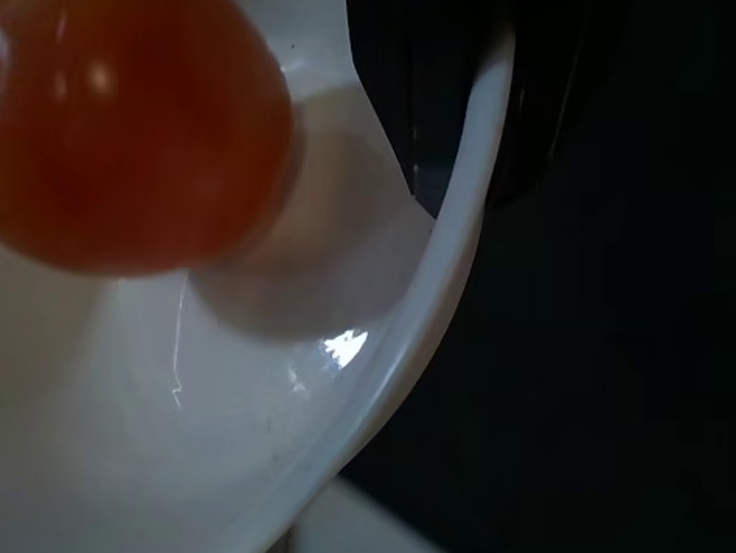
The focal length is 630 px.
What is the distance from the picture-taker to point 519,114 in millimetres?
70

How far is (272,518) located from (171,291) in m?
0.09

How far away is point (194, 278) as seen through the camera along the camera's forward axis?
0.15 meters

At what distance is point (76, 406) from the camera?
147mm

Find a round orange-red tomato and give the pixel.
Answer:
[107,104]

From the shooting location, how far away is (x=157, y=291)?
0.15 meters

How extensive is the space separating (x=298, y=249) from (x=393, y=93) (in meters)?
0.07

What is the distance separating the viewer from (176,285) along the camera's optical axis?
15.0cm

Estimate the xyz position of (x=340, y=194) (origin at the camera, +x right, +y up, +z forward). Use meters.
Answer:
(-0.006, 0.017, 0.134)

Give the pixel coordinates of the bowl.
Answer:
(154, 471)

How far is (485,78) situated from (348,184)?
0.223 feet

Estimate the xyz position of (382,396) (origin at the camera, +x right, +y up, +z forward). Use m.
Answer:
(0.002, -0.013, 0.069)

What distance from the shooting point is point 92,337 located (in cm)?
15.5

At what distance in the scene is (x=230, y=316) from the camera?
0.14 metres

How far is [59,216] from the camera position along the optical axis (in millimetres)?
102

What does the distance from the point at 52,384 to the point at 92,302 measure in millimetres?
21
